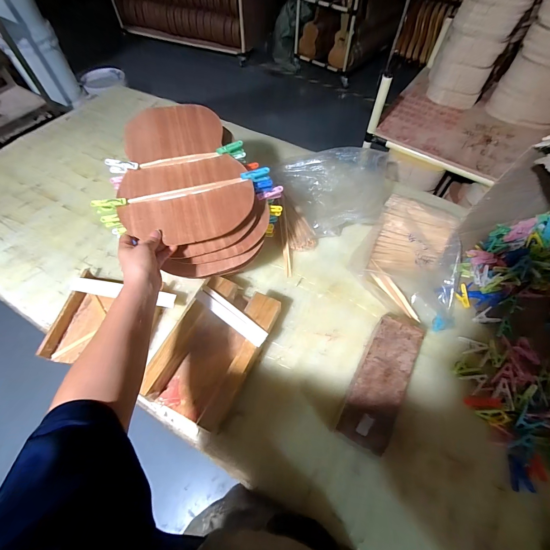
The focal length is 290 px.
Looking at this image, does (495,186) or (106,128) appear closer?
(495,186)

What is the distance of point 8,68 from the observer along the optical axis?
1.716 m

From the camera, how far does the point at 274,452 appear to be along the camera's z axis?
51.1 cm

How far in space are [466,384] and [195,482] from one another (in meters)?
1.077

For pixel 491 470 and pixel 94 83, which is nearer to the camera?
pixel 491 470

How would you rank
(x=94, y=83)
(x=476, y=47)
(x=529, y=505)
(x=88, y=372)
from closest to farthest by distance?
(x=88, y=372), (x=529, y=505), (x=476, y=47), (x=94, y=83)

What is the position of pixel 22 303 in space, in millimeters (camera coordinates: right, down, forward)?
(-591, 66, 671)

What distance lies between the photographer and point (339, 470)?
0.501 m

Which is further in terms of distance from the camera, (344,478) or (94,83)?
(94,83)

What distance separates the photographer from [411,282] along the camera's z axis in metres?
0.674

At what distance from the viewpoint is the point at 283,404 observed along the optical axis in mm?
550

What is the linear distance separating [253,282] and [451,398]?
18.65 inches

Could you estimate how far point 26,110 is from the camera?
1618mm

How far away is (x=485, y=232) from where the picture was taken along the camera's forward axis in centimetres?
70.1

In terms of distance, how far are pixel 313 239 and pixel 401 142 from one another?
1.661 feet

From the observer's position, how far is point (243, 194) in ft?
1.805

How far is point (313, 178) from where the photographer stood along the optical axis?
0.790 metres

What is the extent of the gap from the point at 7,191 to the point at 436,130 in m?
1.362

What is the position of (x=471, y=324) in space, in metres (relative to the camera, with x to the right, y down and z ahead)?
(0.436, 0.111, 0.637)

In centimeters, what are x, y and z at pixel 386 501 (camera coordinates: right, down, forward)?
(18.9, 38.4, 48.6)

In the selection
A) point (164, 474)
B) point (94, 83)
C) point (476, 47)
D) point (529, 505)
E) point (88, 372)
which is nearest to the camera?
point (88, 372)

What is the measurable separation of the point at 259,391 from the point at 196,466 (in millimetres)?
857

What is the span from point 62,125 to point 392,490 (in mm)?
1395
